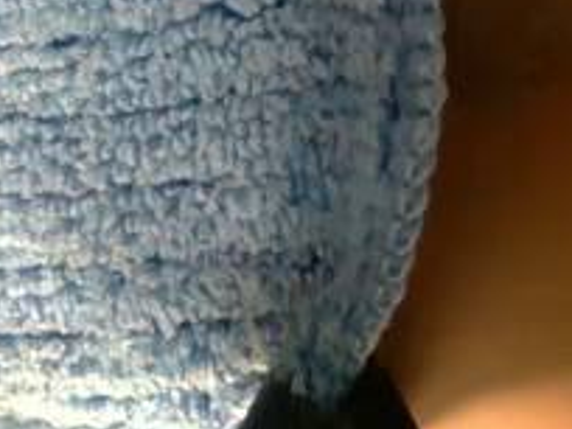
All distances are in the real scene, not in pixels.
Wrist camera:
- What distance is there between the spot at pixel 399,60 and the spot at pixel 492,107? Roughly is fine.
- 1 centimeter
- Depth of the spot at pixel 242,349 from the viewer? Roughly is fine.
- 9 centimeters
- Distance of the spot at pixel 416,23 from the lens? Roughly is fine.
- 7 centimeters
- What's the distance from my viewpoint to the spot at pixel 492,107? Roughly is fine.
- 8 centimeters
